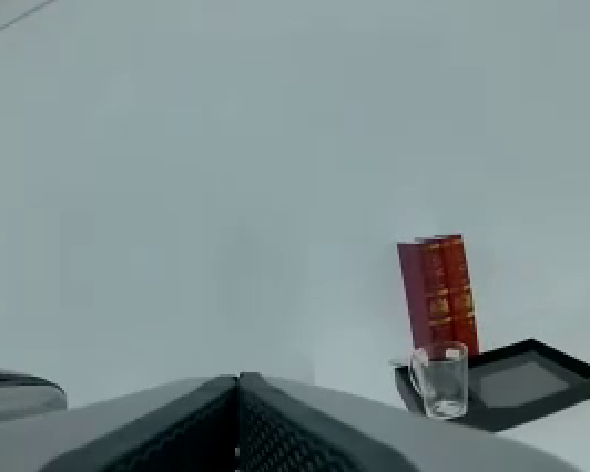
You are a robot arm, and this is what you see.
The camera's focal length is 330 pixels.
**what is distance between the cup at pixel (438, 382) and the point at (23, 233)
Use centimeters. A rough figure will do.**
I get 119 cm.

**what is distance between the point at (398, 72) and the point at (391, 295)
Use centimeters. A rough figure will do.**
I get 59 cm.

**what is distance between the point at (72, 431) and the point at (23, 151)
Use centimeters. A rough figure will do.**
I get 124 cm.

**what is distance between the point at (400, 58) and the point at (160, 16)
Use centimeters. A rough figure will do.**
I get 74 cm.

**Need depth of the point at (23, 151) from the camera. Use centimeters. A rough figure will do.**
Around 88 cm.

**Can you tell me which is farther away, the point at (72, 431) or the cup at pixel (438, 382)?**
The cup at pixel (438, 382).

